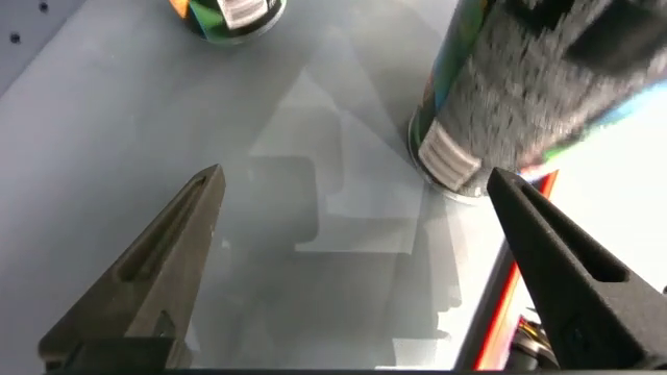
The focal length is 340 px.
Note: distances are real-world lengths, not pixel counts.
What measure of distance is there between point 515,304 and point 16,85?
30.5cm

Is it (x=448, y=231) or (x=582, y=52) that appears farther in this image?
(x=448, y=231)

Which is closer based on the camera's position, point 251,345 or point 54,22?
point 251,345

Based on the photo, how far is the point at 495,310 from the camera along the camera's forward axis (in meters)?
0.15

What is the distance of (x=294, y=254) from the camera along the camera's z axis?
0.17 metres

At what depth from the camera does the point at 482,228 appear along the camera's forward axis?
16.5 centimetres

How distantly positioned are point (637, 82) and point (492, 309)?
4.28 inches

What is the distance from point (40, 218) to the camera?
185 millimetres

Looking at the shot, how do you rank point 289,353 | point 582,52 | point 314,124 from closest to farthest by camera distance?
1. point 582,52
2. point 289,353
3. point 314,124

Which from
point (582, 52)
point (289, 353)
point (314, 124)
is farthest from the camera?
point (314, 124)

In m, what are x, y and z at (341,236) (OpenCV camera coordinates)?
(0.004, 0.022, 0.169)

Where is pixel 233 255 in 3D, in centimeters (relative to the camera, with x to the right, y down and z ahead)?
(-4.9, 3.1, 17.1)

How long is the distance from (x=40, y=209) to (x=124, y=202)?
4.8cm

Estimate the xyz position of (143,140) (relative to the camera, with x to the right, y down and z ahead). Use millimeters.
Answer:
(-108, -30, 194)

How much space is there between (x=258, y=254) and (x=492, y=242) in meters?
0.11

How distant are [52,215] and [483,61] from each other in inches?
8.61

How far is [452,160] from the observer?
0.14 metres

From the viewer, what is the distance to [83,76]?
21.0 cm

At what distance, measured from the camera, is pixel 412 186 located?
0.17 m

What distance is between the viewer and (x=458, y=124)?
12.0 centimetres

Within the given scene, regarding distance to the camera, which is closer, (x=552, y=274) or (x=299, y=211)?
(x=552, y=274)

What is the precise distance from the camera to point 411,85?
19.2 centimetres

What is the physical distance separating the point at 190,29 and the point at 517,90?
201 millimetres
